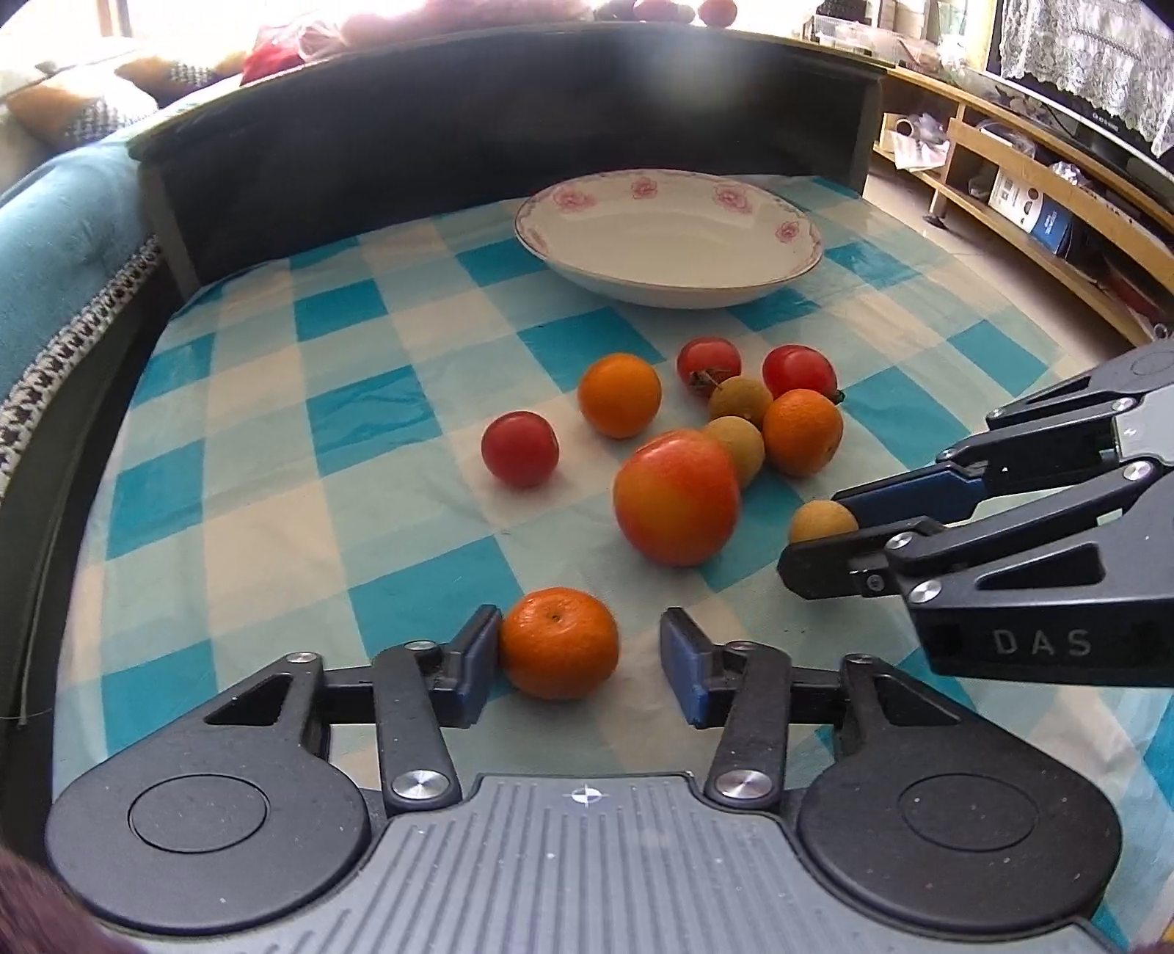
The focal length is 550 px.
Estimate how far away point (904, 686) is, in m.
0.083
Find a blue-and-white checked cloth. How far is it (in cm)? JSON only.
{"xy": [299, 488], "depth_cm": 20.2}
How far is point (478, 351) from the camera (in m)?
0.261
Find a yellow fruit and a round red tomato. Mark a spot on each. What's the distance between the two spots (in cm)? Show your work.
Yellow fruit: at (735, 435), depth ≈ 19.2 cm
Round red tomato: at (519, 445), depth ≈ 19.2 cm
Gap in the image plane ≈ 7.7 cm
Depth gap = 19.2 − 19.2 = 0.0 cm
Total distance = √(gap in the image plane² + depth gap²) = √(7.7² + 0.0²) = 7.7 cm
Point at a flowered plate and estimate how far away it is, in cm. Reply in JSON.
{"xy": [646, 236], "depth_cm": 32.5}
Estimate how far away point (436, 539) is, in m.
0.189
